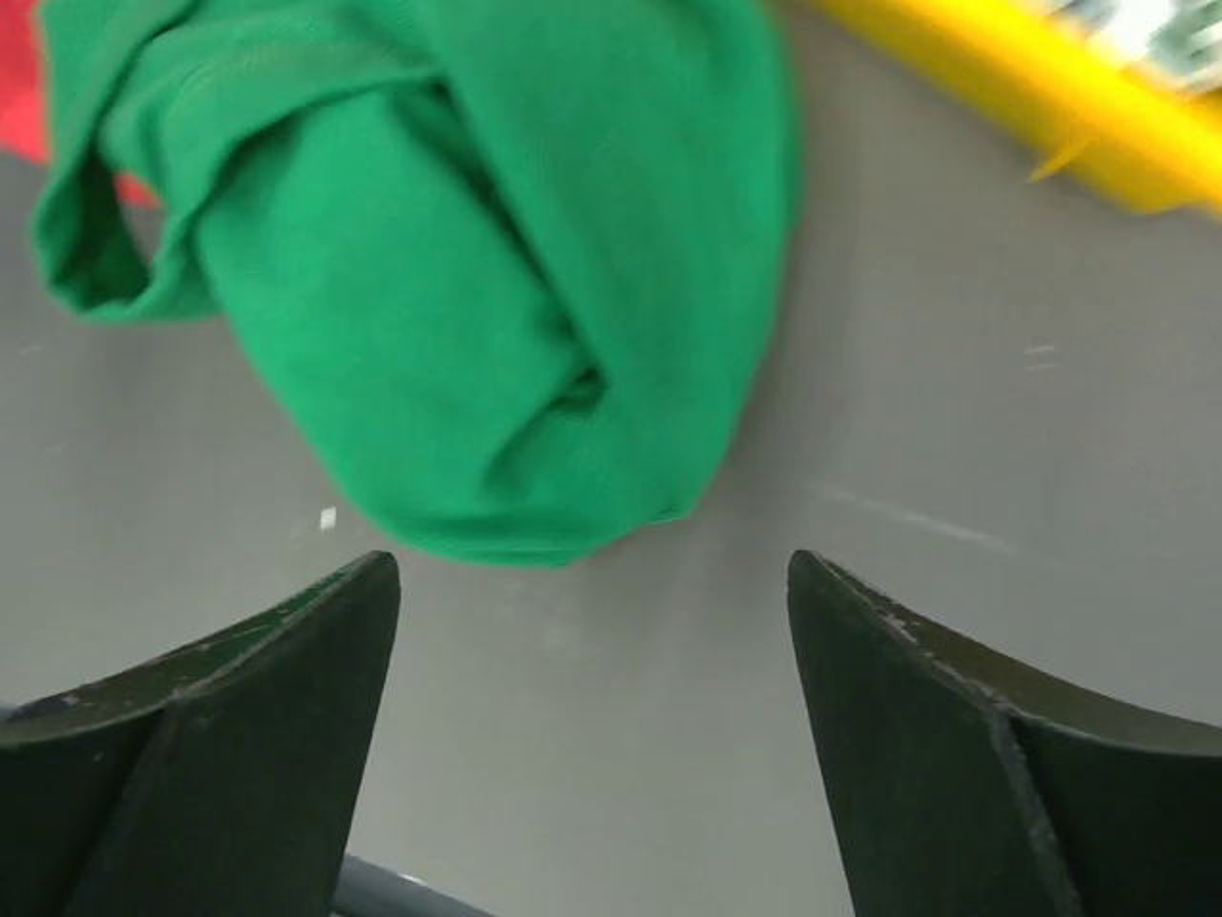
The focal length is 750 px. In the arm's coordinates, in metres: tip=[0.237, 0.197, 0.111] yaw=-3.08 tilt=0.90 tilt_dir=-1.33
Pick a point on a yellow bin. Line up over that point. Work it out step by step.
Yellow bin: pixel (1138, 142)
Spot straight below the gripper: (661, 530)
Gap right in the picture ≈ 0.118 m
Gap up in the picture ≈ 0.096 m
Picture right, in the arm's axes = (cos(yaw), sin(yaw)) = (cos(-3.08), sin(-3.08)) = (-0.998, -0.062)
Picture up, in the arm's axes = (-sin(yaw), cos(yaw)) = (0.062, -0.998)
Move = gap right · picture right + gap up · picture up = 0.118 · (-0.998, -0.062) + 0.096 · (0.062, -0.998) = (-0.112, -0.103) m
Goal = tip + move = (0.237, 0.197) + (-0.112, -0.103) = (0.125, 0.094) m
Length of the move = √((-0.112)² + (-0.103)²) = 0.152 m
Already lined up (within 0.02 m)? 0.152 ≥ 0.02, so no
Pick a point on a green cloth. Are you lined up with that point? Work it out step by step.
Green cloth: pixel (482, 228)
Spot straight below the gripper: (661, 530)
Gap right in the picture ≈ -0.036 m
Gap up in the picture ≈ 0.079 m
Picture right, in the arm's axes = (cos(yaw), sin(yaw)) = (cos(-3.08), sin(-3.08)) = (-0.998, -0.062)
Picture up, in the arm's axes = (-sin(yaw), cos(yaw)) = (0.062, -0.998)
Move = gap right · picture right + gap up · picture up = -0.036 · (-0.998, -0.062) + 0.079 · (0.062, -0.998) = (0.041, -0.077) m
Goal = tip + move = (0.237, 0.197) + (0.041, -0.077) = (0.278, 0.120) m
Length of the move = √(0.041² + (-0.077)²) = 0.087 m
Lined up (within 0.02 m)? 0.087 ≥ 0.02, so no
